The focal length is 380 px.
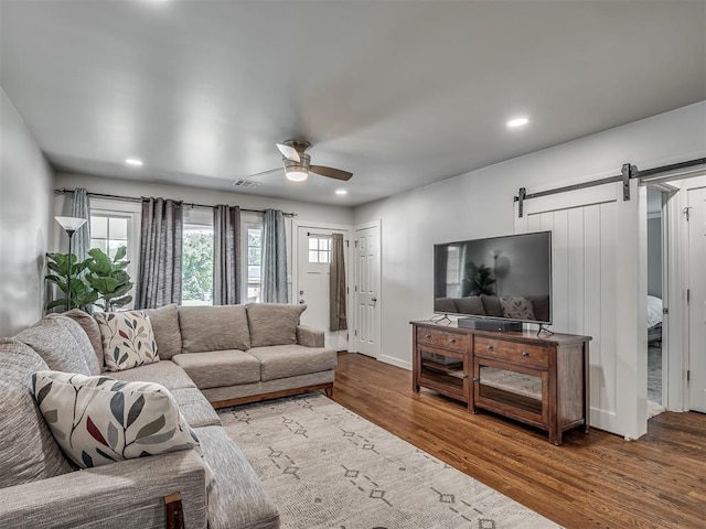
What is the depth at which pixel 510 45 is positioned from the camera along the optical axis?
2.01m

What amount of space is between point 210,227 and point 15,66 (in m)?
3.17

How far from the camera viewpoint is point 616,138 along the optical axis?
122 inches

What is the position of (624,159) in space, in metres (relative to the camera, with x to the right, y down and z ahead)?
(2.17, -0.84, 3.04)

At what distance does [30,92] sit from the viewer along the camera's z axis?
2506 mm

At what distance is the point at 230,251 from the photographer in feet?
17.1

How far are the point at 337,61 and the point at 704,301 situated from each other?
155 inches

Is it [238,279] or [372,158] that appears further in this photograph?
[238,279]

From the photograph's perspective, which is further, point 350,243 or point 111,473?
point 350,243

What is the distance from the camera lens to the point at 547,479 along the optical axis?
2.38m

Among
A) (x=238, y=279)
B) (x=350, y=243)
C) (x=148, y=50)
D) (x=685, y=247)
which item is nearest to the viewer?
(x=148, y=50)

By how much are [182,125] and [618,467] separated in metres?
4.02

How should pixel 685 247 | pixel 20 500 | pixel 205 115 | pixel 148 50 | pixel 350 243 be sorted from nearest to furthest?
pixel 20 500 < pixel 148 50 < pixel 205 115 < pixel 685 247 < pixel 350 243

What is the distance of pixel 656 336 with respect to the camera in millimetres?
5434

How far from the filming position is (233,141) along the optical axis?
11.2 feet

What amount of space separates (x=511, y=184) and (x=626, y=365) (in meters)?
1.94

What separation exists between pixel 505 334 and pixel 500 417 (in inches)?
31.3

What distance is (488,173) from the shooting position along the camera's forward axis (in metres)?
4.18

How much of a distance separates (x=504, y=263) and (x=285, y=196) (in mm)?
3451

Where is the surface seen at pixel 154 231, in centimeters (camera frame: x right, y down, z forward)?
(-248, -41, 477)

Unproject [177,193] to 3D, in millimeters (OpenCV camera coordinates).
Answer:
(-2339, -946, 5070)

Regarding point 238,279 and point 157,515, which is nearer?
point 157,515

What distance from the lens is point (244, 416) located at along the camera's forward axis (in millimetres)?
3461
